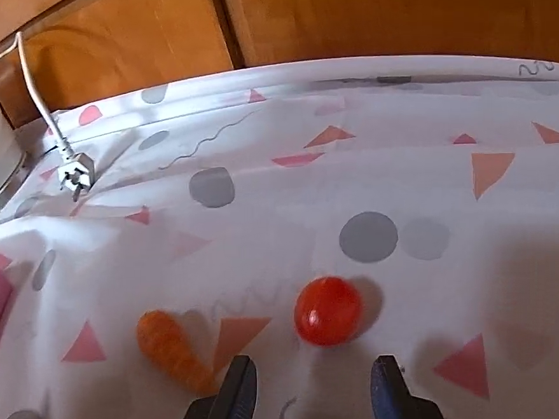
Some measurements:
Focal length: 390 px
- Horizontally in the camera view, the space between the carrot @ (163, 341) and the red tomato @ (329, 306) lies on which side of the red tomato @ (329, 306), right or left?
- Left
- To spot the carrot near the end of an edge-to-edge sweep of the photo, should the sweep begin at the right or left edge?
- Right
